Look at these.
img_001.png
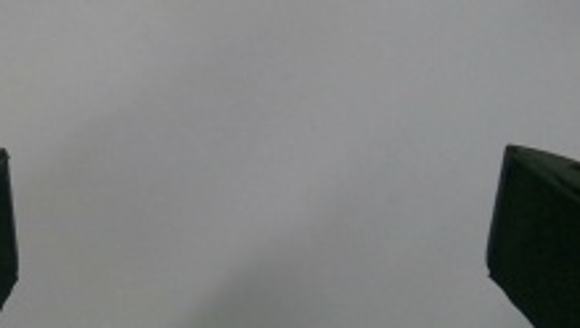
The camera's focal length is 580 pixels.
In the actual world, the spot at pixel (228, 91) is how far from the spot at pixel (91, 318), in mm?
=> 82 millimetres
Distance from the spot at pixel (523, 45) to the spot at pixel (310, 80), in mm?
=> 65 millimetres
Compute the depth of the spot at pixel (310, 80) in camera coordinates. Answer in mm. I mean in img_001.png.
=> 186 millimetres
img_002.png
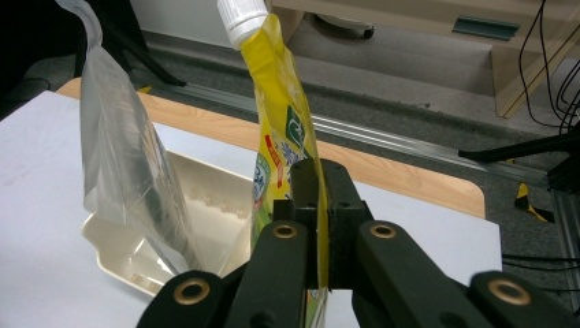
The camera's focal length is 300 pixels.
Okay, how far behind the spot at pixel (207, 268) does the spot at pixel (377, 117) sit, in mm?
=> 988 millimetres
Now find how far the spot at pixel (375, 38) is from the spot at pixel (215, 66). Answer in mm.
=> 926 millimetres
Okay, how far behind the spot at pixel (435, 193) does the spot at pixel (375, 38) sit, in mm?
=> 1270 millimetres
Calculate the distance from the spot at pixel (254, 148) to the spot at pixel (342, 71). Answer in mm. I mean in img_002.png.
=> 1186 millimetres
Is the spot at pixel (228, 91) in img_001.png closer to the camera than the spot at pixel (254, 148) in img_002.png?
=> Yep
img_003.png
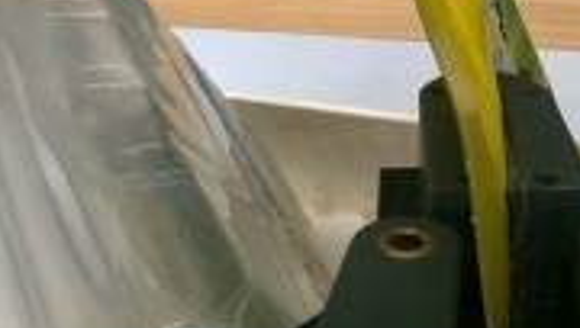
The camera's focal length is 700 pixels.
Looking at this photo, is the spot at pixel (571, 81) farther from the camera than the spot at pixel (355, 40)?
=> Nope
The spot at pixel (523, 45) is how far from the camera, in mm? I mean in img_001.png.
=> 189 millimetres
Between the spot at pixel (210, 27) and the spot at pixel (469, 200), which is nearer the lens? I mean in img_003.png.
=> The spot at pixel (469, 200)
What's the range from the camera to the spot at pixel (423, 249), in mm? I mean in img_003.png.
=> 73 millimetres
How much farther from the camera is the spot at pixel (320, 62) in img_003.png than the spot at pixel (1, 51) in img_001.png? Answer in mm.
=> 206 millimetres
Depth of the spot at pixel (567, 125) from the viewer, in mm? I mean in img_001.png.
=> 174 millimetres
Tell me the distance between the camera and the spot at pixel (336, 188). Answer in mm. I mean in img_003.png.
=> 340 millimetres
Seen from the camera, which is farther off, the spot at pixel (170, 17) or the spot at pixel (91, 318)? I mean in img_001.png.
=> The spot at pixel (170, 17)
